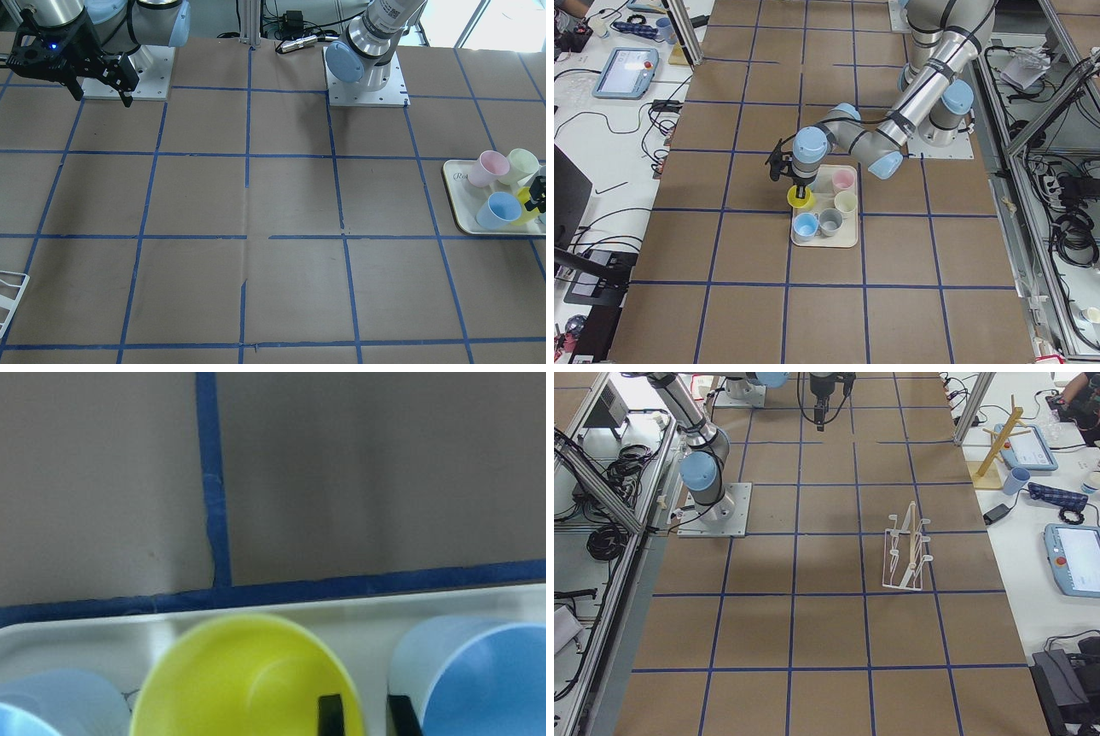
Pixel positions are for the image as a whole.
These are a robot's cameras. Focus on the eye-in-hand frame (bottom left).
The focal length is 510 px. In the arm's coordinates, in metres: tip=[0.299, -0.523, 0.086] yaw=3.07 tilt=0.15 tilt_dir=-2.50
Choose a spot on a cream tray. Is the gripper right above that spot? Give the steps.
Cream tray: at (301, 616)
Where the gripper would land: (360, 719)
Offset right in the image ≈ -0.014 m
Offset up in the image ≈ 0.023 m
Image right, in the arm's axes = (cos(yaw), sin(yaw)) = (cos(3.07), sin(3.07)) = (-0.997, 0.072)
Image up, in the arm's axes = (-sin(yaw), cos(yaw)) = (-0.072, -0.997)
Move = offset right * image right + offset up * image up = -0.014 * (-0.997, 0.072) + 0.023 * (-0.072, -0.997) = (0.012, -0.024) m
Target = tip + move = (0.299, -0.523) + (0.012, -0.024) = (0.311, -0.547) m
Distance to move = sqrt(0.012^2 + (-0.024)^2) = 0.027 m
Lined up (within 0.02 m)? 0.027 >= 0.02, so no
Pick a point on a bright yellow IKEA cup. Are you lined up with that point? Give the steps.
Bright yellow IKEA cup: at (235, 720)
Where the gripper would land: (360, 719)
Offset right in the image ≈ -0.044 m
Offset up in the image ≈ -0.014 m
Image right, in the arm's axes = (cos(yaw), sin(yaw)) = (cos(3.07), sin(3.07)) = (-0.997, 0.072)
Image up, in the arm's axes = (-sin(yaw), cos(yaw)) = (-0.072, -0.997)
Move = offset right * image right + offset up * image up = -0.044 * (-0.997, 0.072) + (-0.014) * (-0.072, -0.997) = (0.045, 0.011) m
Target = tip + move = (0.299, -0.523) + (0.045, 0.011) = (0.344, -0.512) m
Distance to move = sqrt(0.045^2 + 0.011^2) = 0.046 m
Lined up (within 0.02 m)? 0.046 >= 0.02, so no
